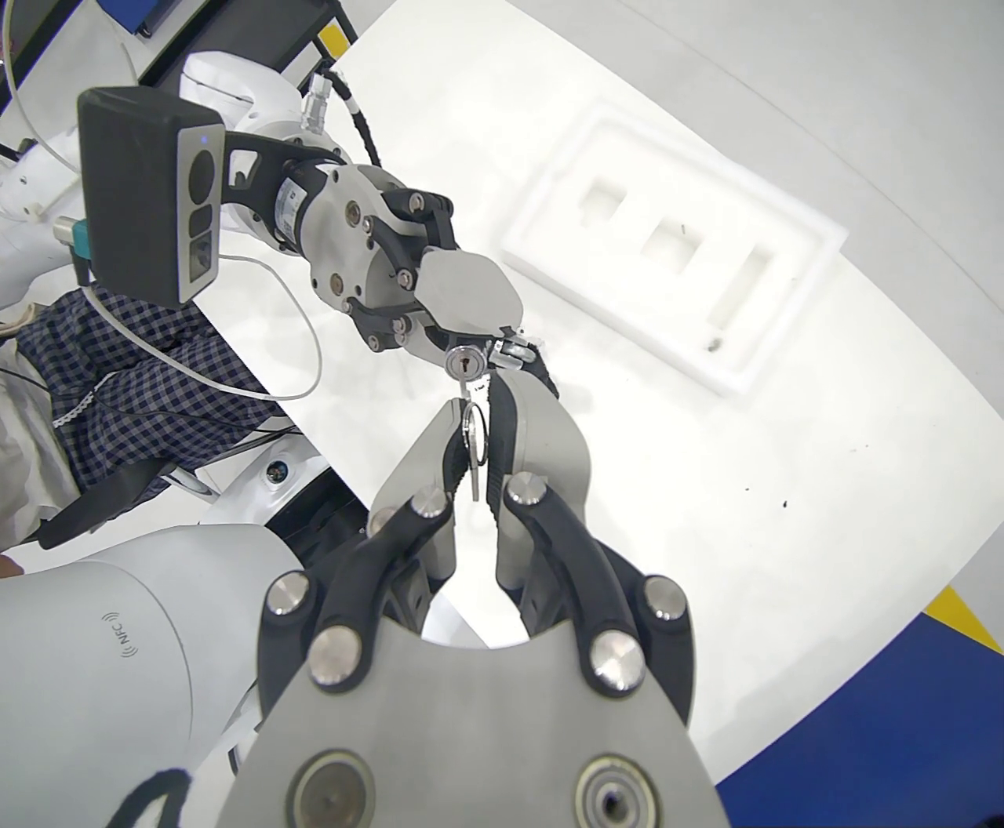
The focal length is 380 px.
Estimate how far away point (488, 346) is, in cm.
17.3
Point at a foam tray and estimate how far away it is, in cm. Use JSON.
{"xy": [783, 236], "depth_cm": 38.3}
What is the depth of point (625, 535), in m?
0.425
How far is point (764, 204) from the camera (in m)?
0.386
